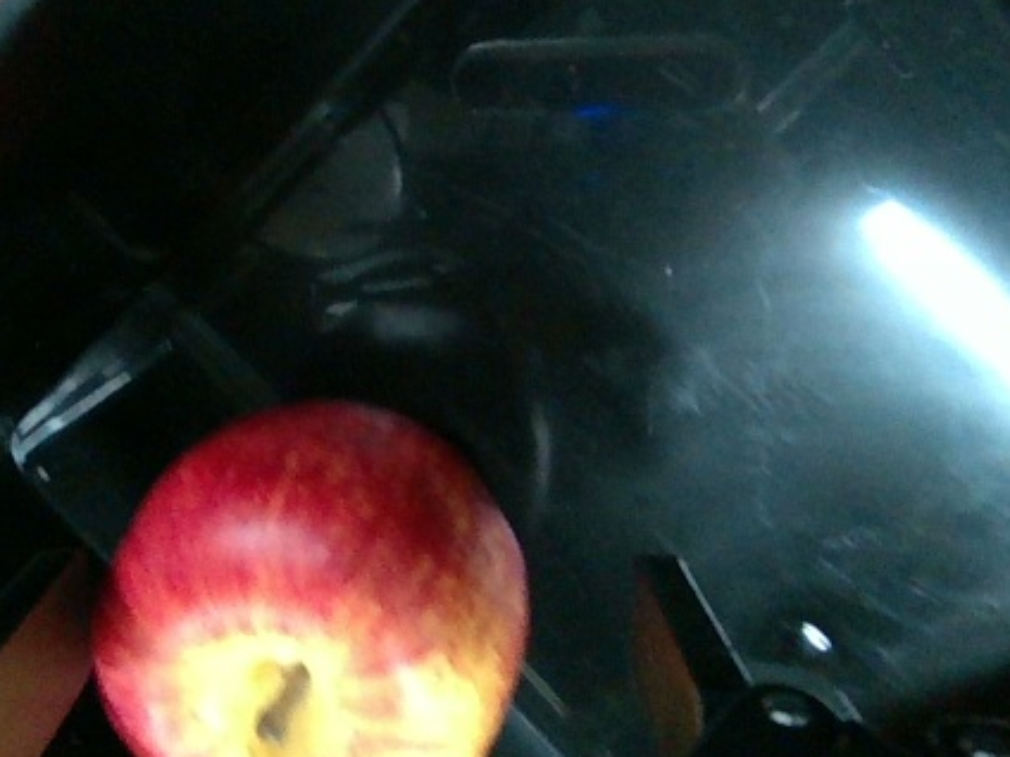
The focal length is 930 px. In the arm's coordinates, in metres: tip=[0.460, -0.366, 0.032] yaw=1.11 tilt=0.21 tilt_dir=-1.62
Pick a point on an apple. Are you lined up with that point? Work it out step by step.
Apple: at (310, 617)
Spot straight below the gripper: (359, 613)
Error right in the picture ~ 0.001 m
Error up in the picture ~ 0.017 m
Picture right, in the arm's axes = (cos(yaw), sin(yaw)) = (cos(1.11), sin(1.11)) = (0.445, 0.896)
Picture up, in the arm's axes = (-sin(yaw), cos(yaw)) = (-0.896, 0.445)
Move = error right * picture right + error up * picture up = 0.001 * (0.445, 0.896) + 0.017 * (-0.896, 0.445) = (-0.015, 0.008) m
Goal = tip + move = (0.460, -0.366) + (-0.015, 0.008) = (0.445, -0.358) m
Length of the move = sqrt((-0.015)**2 + 0.008**2) = 0.017 m
Lined up (within 0.02 m)? 0.017 < 0.02, so yes
